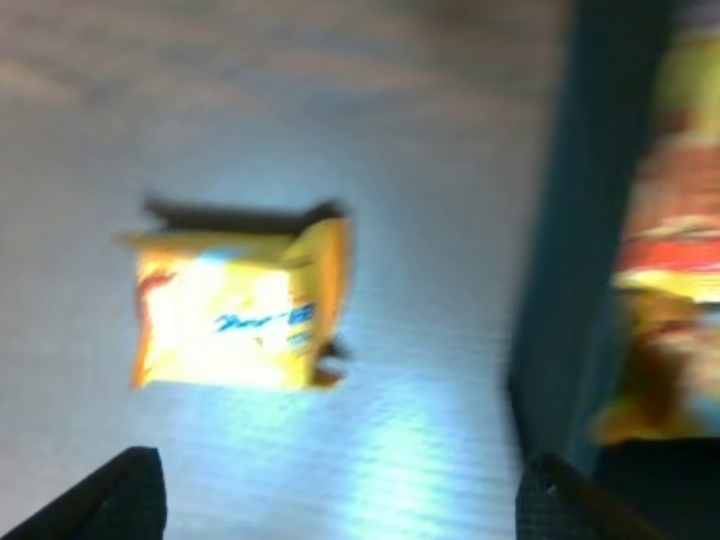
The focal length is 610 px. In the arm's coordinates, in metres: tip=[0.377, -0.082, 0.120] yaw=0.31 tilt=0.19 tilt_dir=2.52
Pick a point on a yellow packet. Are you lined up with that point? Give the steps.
Yellow packet: pixel (239, 291)
Spot straight below the gripper: (374, 252)
Error right in the picture ~ -0.044 m
Error up in the picture ~ -0.009 m
Picture right, in the arm's axes = (cos(yaw), sin(yaw)) = (cos(0.31), sin(0.31)) = (0.952, 0.305)
Picture up, in the arm's axes = (-sin(yaw), cos(yaw)) = (-0.305, 0.952)
Move = error right * picture right + error up * picture up = -0.044 * (0.952, 0.305) + (-0.009) * (-0.305, 0.952) = (-0.039, -0.022) m
New position = tip + move = (0.377, -0.082) + (-0.039, -0.022) = (0.338, -0.104) m
Distance to move = sqrt((-0.039)**2 + (-0.022)**2) = 0.045 m
Lined up (within 0.02 m)? 0.045 >= 0.02, so no
